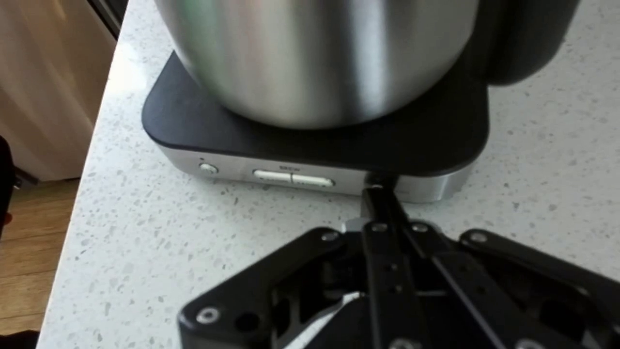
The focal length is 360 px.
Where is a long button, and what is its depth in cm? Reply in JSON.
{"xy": [300, 180], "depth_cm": 17.2}
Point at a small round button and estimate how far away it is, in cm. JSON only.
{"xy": [207, 167], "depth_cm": 18.2}
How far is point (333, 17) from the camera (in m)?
0.12
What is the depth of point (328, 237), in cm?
11.8
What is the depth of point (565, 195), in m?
0.18
